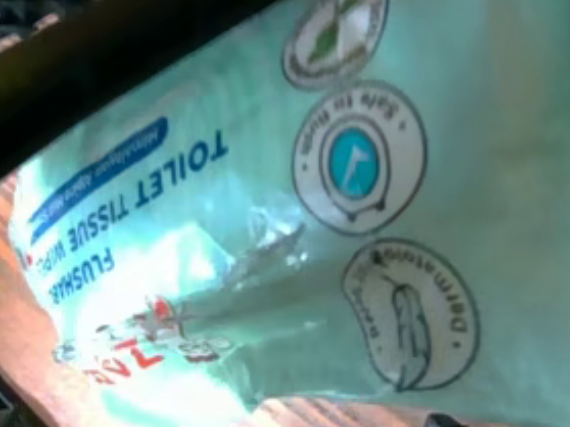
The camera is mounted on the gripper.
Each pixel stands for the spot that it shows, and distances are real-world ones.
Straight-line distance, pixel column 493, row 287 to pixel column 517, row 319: 0.004 m.
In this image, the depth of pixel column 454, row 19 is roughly 0.063 m.
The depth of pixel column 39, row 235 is 0.091 m.
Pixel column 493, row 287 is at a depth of 0.065 m.
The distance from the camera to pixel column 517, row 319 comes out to 0.065 m.
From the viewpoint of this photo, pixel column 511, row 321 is 0.065 m away.
